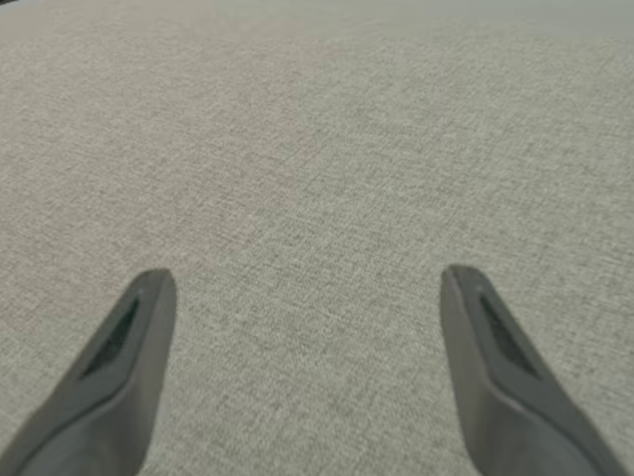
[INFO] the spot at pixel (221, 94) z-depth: 29.0 cm.
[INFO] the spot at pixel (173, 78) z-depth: 31.3 cm.
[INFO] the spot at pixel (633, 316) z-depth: 15.7 cm.
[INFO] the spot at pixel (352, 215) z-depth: 20.3 cm.
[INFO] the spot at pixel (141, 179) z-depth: 23.9 cm.
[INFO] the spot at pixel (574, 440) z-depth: 7.6 cm.
